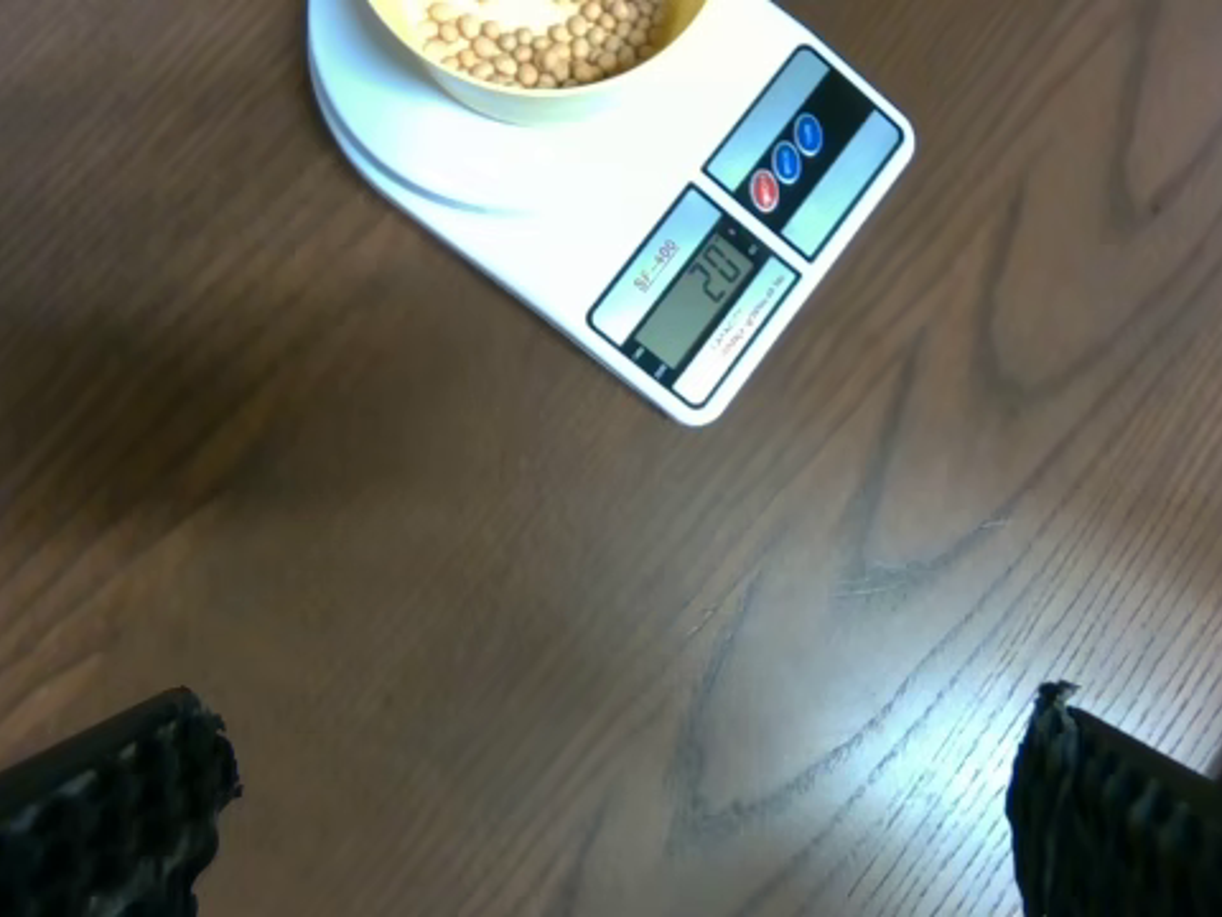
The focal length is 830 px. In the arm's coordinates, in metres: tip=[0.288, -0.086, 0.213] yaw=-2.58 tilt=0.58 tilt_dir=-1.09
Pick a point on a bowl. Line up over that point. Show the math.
Bowl: pixel (523, 105)
Spot straight below the gripper: (593, 620)
Gap right in the image ≈ -0.026 m
Gap up in the image ≈ 0.163 m
Image right, in the arm's axes = (cos(yaw), sin(yaw)) = (cos(-2.58), sin(-2.58)) = (-0.846, -0.533)
Image up, in the arm's axes = (-sin(yaw), cos(yaw)) = (0.533, -0.846)
Move = gap right * image right + gap up * image up = -0.026 * (-0.846, -0.533) + 0.163 * (0.533, -0.846) = (0.109, -0.124) m
Target = tip + move = (0.288, -0.086) + (0.109, -0.124) = (0.397, -0.210) m
Distance to move = sqrt(0.109^2 + (-0.124)^2) = 0.165 m
Already lined up (within 0.02 m)? 0.165 >= 0.02, so no
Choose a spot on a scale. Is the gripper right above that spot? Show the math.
Scale: pixel (663, 217)
Spot straight below the gripper: (593, 620)
Gap right in the image ≈ 0.023 m
Gap up in the image ≈ 0.149 m
Image right, in the arm's axes = (cos(yaw), sin(yaw)) = (cos(-2.58), sin(-2.58)) = (-0.846, -0.533)
Image up, in the arm's axes = (-sin(yaw), cos(yaw)) = (0.533, -0.846)
Move = gap right * image right + gap up * image up = 0.023 * (-0.846, -0.533) + 0.149 * (0.533, -0.846) = (0.060, -0.138) m
Target = tip + move = (0.288, -0.086) + (0.060, -0.138) = (0.348, -0.224) m
Distance to move = sqrt(0.060^2 + (-0.138)^2) = 0.150 m
Lined up (within 0.02 m)? 0.150 >= 0.02, so no
